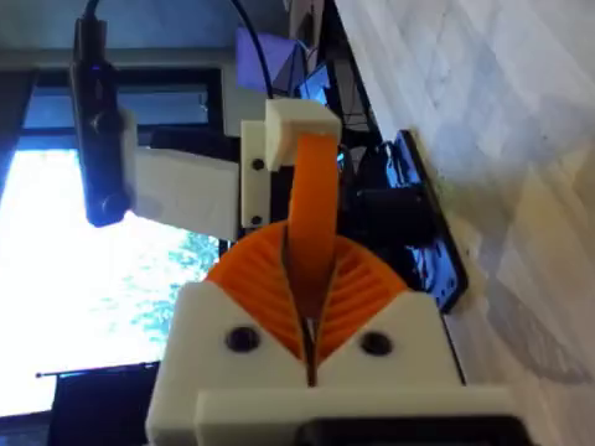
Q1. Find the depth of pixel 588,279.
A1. ~26.2 cm

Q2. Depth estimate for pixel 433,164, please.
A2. ~45.8 cm

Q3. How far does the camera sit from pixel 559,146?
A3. ~27.9 cm

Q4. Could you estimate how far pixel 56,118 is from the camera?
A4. ~357.3 cm

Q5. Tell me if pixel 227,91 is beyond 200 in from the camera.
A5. no

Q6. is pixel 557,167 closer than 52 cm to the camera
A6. yes

